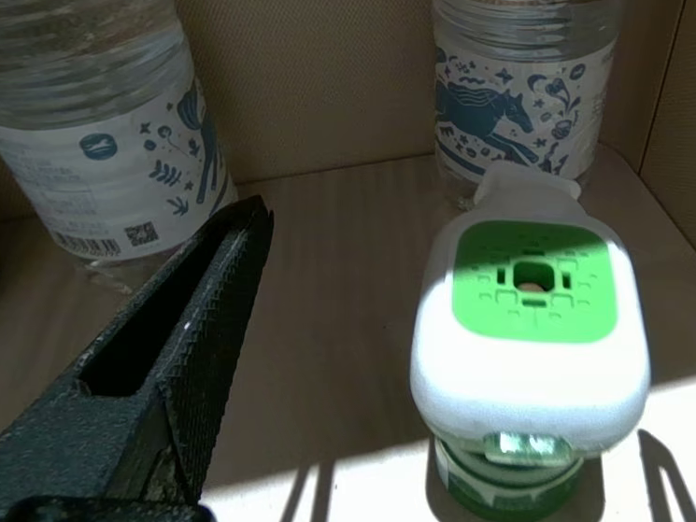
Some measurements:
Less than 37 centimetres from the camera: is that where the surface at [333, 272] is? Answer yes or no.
Yes
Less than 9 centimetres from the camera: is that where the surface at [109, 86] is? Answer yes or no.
No
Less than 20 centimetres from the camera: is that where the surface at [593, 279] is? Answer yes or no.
Yes
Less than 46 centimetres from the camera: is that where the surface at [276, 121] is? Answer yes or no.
Yes
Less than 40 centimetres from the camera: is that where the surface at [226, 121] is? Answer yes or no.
Yes
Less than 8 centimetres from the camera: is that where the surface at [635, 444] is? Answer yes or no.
No
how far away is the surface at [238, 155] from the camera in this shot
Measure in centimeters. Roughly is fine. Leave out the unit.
28
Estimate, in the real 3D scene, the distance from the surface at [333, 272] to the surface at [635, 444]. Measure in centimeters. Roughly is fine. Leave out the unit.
13
